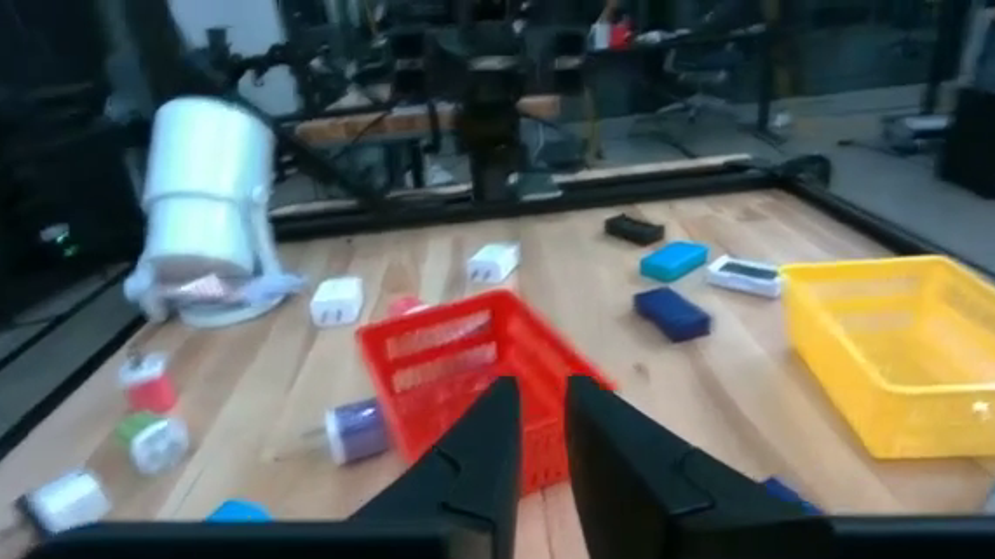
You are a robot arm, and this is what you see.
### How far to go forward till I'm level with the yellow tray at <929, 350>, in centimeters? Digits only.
25.4

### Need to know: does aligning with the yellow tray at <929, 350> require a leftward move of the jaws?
No.

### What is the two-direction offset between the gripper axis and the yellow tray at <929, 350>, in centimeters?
28.2 to the right / 10.6 down

